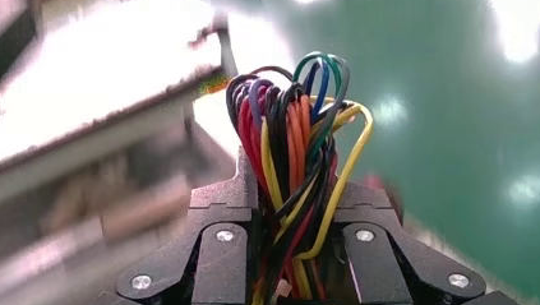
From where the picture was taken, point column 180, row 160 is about 1.57 metres away.
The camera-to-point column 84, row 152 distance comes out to 0.99 metres.
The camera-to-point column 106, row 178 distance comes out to 1.57 metres.
